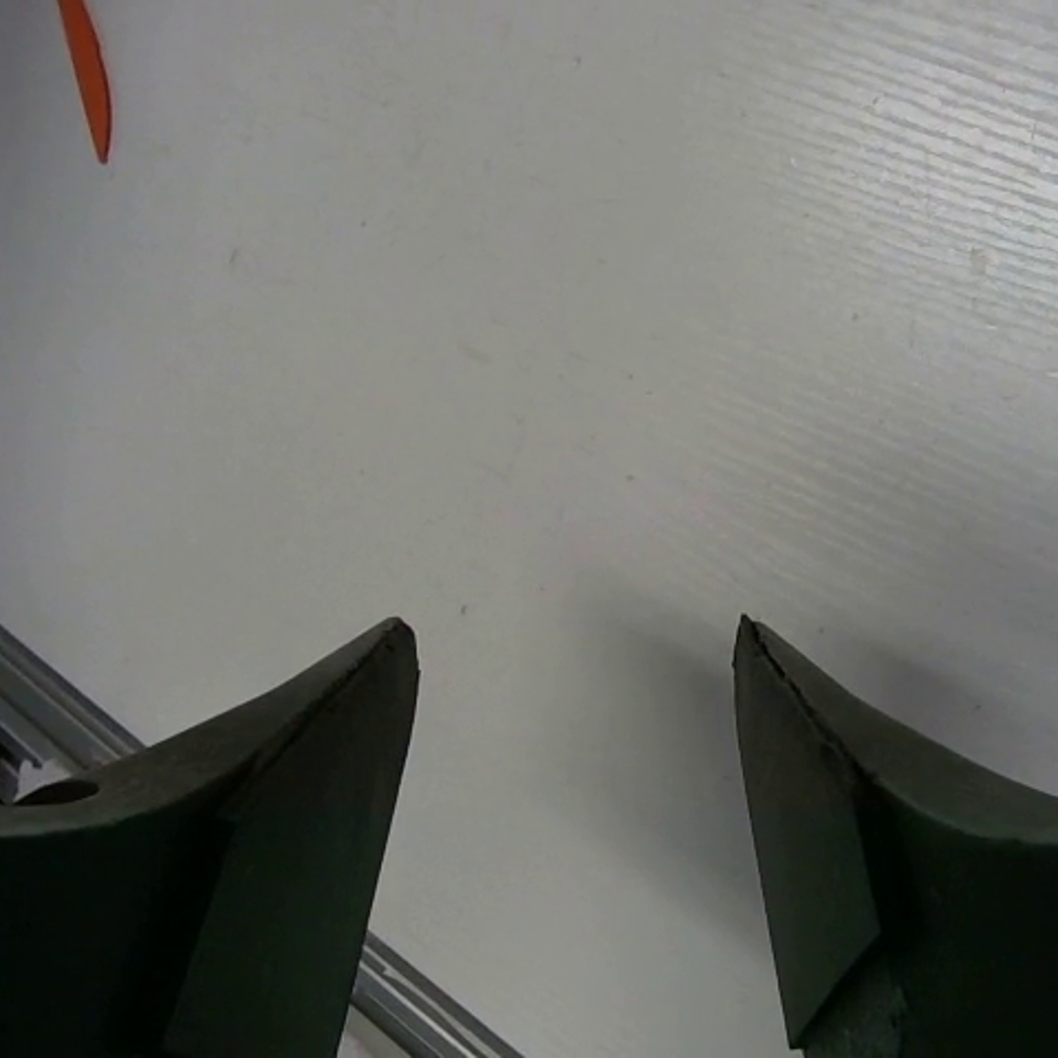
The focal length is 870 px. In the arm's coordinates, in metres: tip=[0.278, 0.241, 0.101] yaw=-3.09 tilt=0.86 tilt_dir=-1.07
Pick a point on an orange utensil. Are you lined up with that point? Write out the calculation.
Orange utensil: at (84, 45)
Where the gripper would land if it went straight down: (737, 567)
Offset right in the image ≈ -0.245 m
Offset up in the image ≈ 0.172 m
Image right, in the arm's axes = (cos(yaw), sin(yaw)) = (cos(-3.09), sin(-3.09)) = (-0.999, -0.052)
Image up, in the arm's axes = (-sin(yaw), cos(yaw)) = (0.052, -0.999)
Move = offset right × image right + offset up × image up = -0.245 × (-0.999, -0.052) + 0.172 × (0.052, -0.999) = (0.254, -0.159) m
New position = tip + move = (0.278, 0.241) + (0.254, -0.159) = (0.532, 0.082) m
Length of the move = √(0.254² + (-0.159)²) = 0.300 m
Lined up (within 0.02 m)? 0.300 ≥ 0.02, so no
